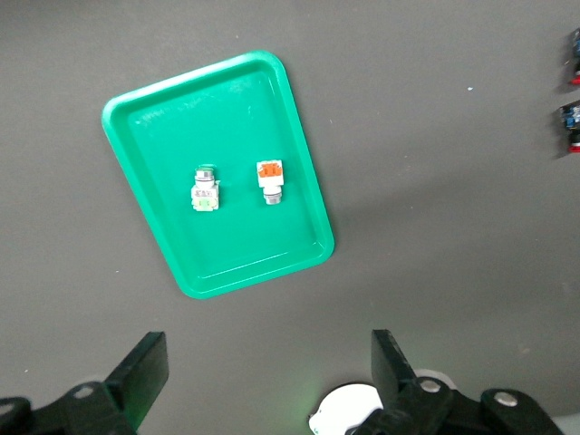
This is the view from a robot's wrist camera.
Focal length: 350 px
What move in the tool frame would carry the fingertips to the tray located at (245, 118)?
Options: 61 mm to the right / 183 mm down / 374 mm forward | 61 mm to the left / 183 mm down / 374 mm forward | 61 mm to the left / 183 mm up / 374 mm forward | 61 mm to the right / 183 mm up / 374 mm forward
61 mm to the left / 183 mm up / 374 mm forward
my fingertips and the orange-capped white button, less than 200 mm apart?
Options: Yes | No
No
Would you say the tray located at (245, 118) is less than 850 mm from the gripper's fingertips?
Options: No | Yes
Yes
